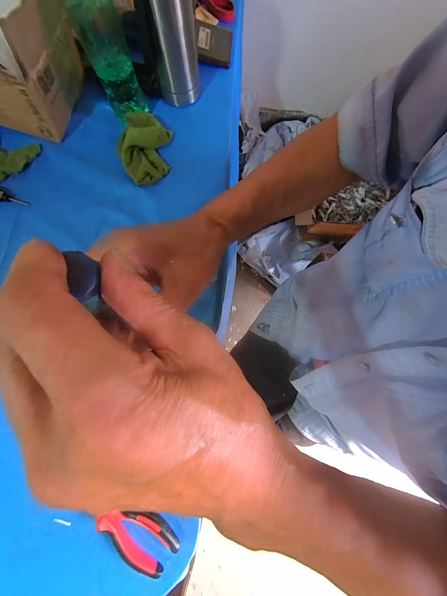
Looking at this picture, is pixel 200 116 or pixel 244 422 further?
pixel 200 116

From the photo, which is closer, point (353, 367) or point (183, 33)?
point (353, 367)

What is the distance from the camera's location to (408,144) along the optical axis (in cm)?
20.7

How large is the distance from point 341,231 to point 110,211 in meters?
0.805

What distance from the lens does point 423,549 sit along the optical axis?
134 millimetres

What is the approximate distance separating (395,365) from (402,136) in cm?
22.7

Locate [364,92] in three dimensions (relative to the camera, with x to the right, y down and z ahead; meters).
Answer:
(0.145, -0.209, 0.236)

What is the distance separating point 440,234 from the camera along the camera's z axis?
0.562 feet

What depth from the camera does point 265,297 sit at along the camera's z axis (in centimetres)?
100.1

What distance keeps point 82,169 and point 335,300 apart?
0.484 meters

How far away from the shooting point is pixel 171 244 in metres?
0.171

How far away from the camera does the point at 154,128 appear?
40.1 cm

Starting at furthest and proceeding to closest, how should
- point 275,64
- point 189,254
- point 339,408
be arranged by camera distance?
1. point 275,64
2. point 339,408
3. point 189,254

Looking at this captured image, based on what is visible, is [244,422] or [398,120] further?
[398,120]

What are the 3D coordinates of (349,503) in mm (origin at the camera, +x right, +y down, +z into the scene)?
(69, 112, 121)

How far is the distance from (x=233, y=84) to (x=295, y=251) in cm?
65.7

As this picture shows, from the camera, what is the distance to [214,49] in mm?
448

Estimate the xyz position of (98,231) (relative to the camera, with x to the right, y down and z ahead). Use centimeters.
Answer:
(-20.4, -10.7, 39.3)

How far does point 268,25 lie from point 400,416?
1.029 meters

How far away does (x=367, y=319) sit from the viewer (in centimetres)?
27.8

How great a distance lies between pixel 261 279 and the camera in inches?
40.27

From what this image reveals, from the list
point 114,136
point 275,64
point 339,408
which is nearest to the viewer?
point 339,408

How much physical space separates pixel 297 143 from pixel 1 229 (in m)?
0.471
